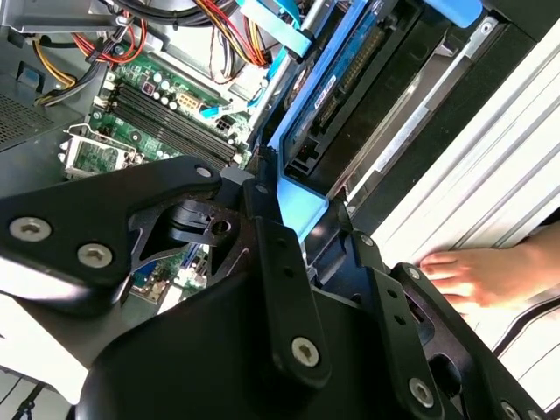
Does the surface at [155, 200] lie farther from the camera than the surface at [346, 108]?
Answer:
no
Please tell me the depth of the surface at [308, 397] as seen from the camera. Report lengths in millimetres.
Answer:
60
depth check: the surface at [317, 202] beyond the surface at [243, 87]?
Answer:
no
How far away from the viewer does the surface at [513, 149] sit? Report lengths in millimetres.
Answer:
372
Please tell me the depth of the surface at [76, 143] as seen from the camera. Report lengths in millimetres.
Answer:
354
Any idea how far the surface at [513, 149] is from the surface at [243, 87]? Report lengths in millimetres.
Answer:
296
